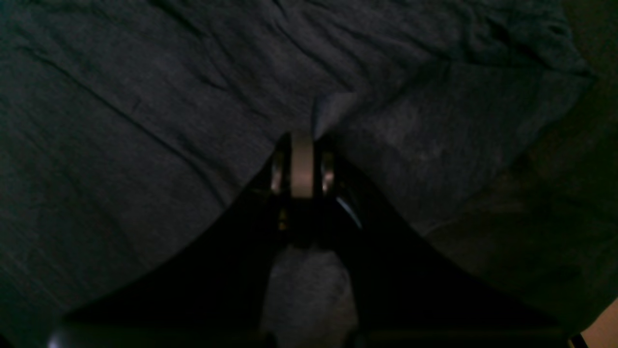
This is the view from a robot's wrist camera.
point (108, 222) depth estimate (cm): 21.2
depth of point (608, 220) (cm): 13.3
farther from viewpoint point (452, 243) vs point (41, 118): point (41, 118)
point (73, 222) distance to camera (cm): 22.0
